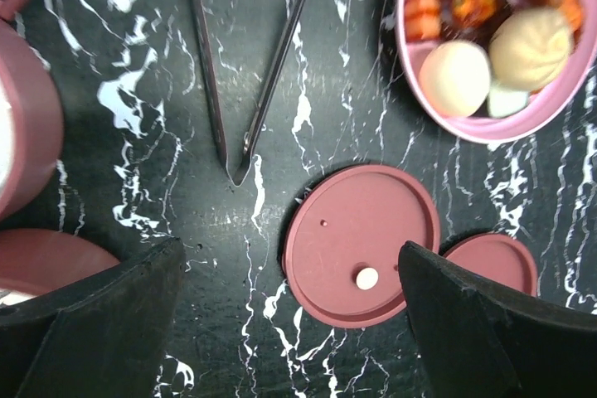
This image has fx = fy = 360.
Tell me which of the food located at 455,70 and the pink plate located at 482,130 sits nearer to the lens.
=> the food
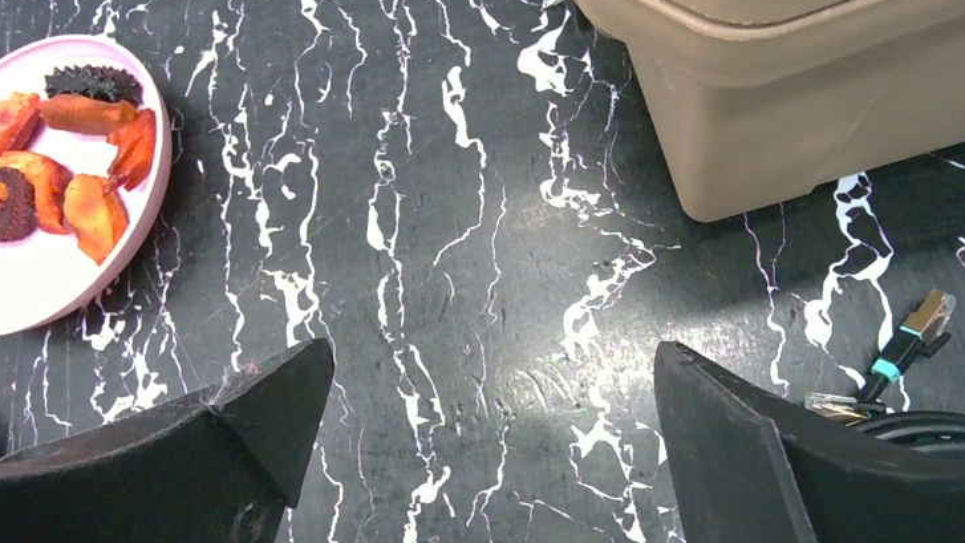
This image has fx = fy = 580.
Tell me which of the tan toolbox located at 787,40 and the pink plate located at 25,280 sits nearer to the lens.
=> the tan toolbox
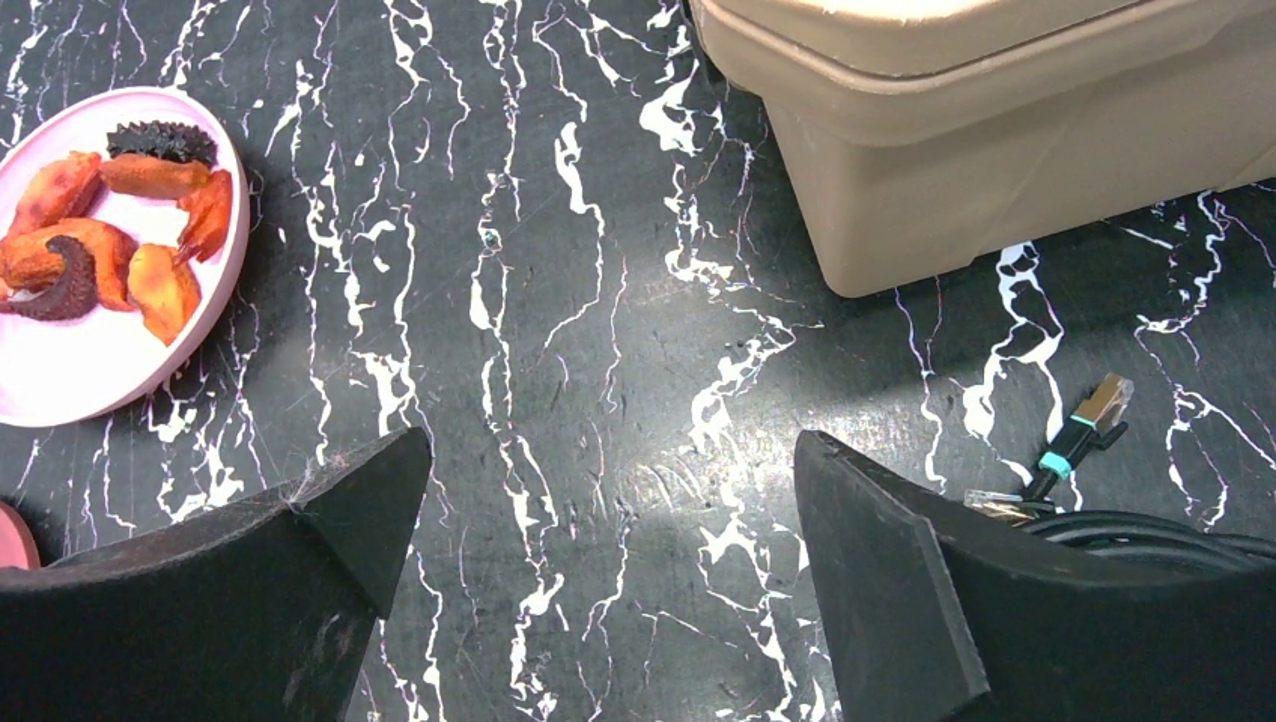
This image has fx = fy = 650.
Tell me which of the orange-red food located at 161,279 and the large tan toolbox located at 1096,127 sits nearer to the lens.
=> the large tan toolbox
